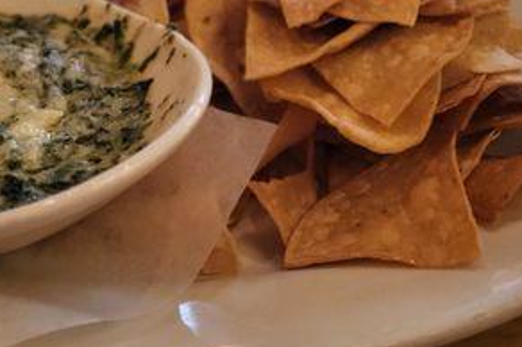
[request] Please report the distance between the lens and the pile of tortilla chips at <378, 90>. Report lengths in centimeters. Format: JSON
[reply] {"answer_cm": 51.7}
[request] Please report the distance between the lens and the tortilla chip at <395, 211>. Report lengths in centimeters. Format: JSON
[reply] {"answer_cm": 49.5}
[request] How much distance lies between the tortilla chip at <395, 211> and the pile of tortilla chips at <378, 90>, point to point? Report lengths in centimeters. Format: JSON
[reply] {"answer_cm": 4.5}
